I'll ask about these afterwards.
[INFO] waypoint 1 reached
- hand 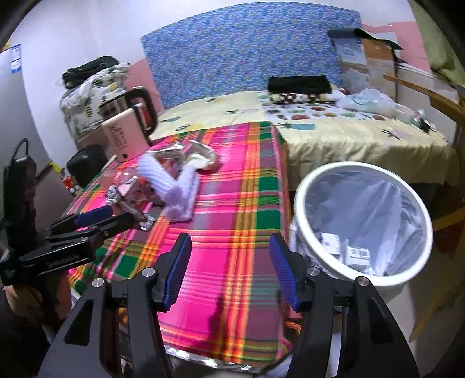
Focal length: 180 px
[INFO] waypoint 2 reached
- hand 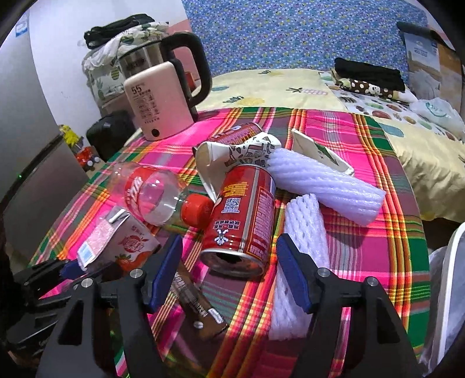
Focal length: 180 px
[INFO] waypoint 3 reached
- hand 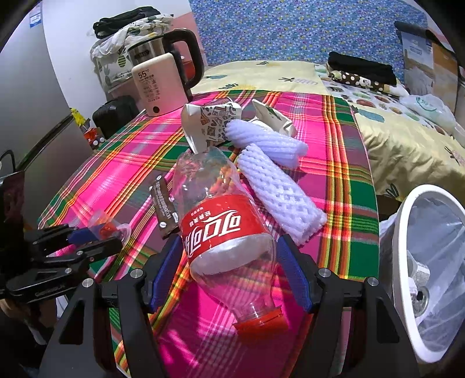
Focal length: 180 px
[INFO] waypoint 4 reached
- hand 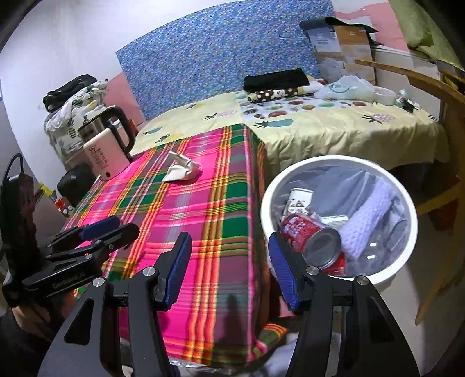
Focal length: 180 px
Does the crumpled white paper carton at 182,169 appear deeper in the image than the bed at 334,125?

no

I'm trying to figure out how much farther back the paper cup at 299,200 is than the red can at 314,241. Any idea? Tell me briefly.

Roughly 10 cm farther from the camera.

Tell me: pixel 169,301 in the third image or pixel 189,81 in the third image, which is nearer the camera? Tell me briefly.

Pixel 169,301 in the third image sits closer.

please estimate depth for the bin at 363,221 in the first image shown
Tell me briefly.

Maybe 28 cm.

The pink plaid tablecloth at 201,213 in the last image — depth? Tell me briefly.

Close to 28 cm.

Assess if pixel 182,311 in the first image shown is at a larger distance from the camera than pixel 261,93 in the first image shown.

no

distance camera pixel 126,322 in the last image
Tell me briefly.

Approximately 15 cm.

